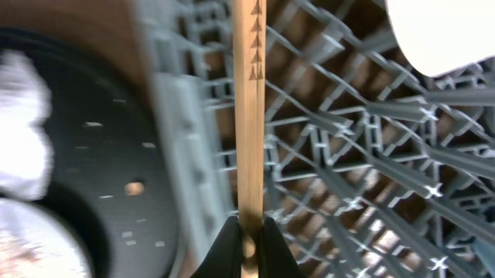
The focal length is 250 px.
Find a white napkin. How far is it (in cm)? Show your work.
Pixel: (26, 153)
Edges: (26, 57), (26, 199)
Apparent size = 199 − 57 = 142 px
Actual size ≈ 15.2 cm
Distance = focal length × actual size ÷ apparent size = 250 × 15.2 ÷ 142 = 26.8 cm
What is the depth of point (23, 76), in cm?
24.9
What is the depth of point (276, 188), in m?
0.245
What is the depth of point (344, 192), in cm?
22.9
